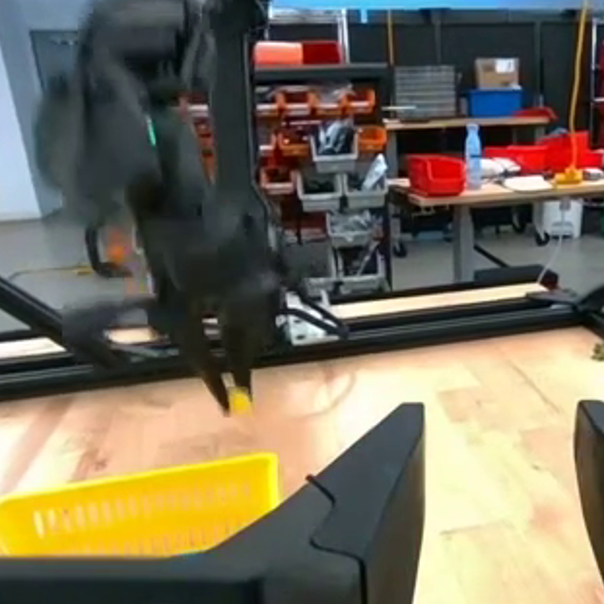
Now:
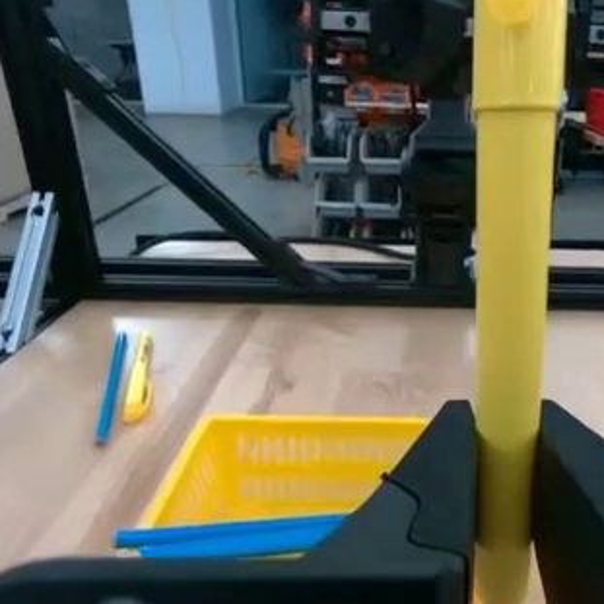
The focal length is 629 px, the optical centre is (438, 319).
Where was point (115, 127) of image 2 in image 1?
out of view
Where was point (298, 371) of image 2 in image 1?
[111, 449]
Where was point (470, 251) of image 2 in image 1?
[281, 311]
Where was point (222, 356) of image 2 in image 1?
[28, 449]
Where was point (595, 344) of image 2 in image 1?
[404, 378]
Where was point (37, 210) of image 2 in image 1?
out of view
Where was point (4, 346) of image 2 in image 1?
out of view
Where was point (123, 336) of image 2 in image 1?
out of view
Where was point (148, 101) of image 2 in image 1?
out of view
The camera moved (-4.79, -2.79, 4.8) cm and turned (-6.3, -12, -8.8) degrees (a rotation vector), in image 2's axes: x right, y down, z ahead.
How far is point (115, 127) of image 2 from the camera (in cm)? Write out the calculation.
Match in image 1: out of view, so can't triangulate
Depth ≈ 54.3 cm
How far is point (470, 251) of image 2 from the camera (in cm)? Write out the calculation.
Match in image 1: (281, 311)
Lens distortion: small
With the camera's turn undone = (281, 311) rotated by (6.3, 12, 8.8) degrees = (423, 229)
Parallax in x = 423 − 470 = -47 px
Pixels from centre = 423 − 438 = -15 px
Depth = (focal length × move right − pixels from centre × move ahead) / parallax = (629 × (-4.79) − (-15) × 4.8) / (-47) = (-3012.91 − (-72)) / (-47) = -2940.91 / (-47) = 62.6 cm
